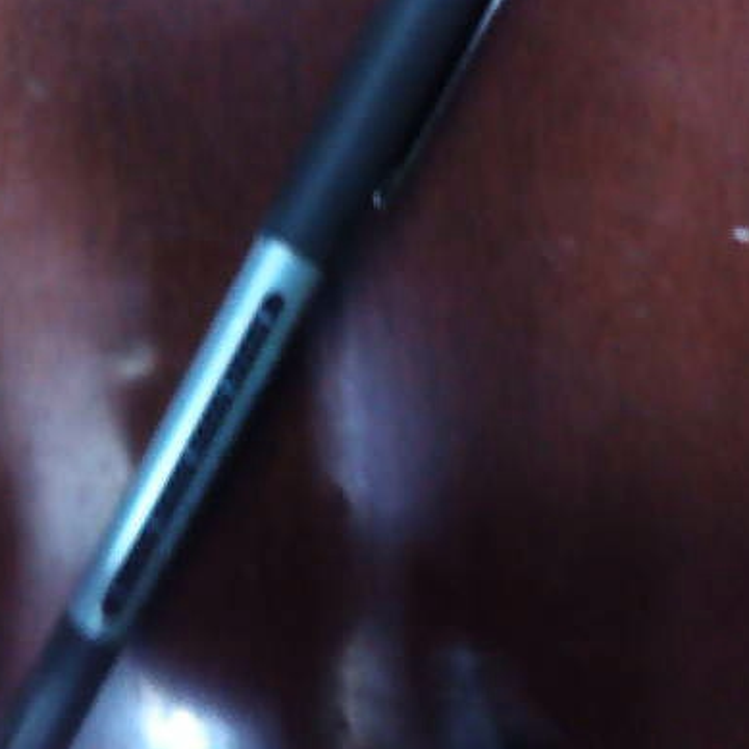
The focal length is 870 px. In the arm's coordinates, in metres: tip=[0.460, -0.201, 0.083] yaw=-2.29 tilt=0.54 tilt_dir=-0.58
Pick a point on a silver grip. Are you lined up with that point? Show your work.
Silver grip: at (214, 414)
Going straight down, the gripper lands at: (213, 601)
Error right in the picture ≈ 0.000 m
Error up in the picture ≈ 0.027 m
Picture right, in the arm's axes = (cos(yaw), sin(yaw)) = (cos(-2.29), sin(-2.29)) = (-0.659, -0.752)
Picture up, in the arm's axes = (-sin(yaw), cos(yaw)) = (0.752, -0.659)
Move = error right × picture right + error up × picture up = 0.000 × (-0.659, -0.752) + 0.027 × (0.752, -0.659) = (0.020, -0.018) m
New position = tip + move = (0.460, -0.201) + (0.020, -0.018) = (0.480, -0.219) m
Distance to move = √(0.020² + (-0.018)²) = 0.027 m
Lined up (within 0.02 m)? 0.027 ≥ 0.02, so no
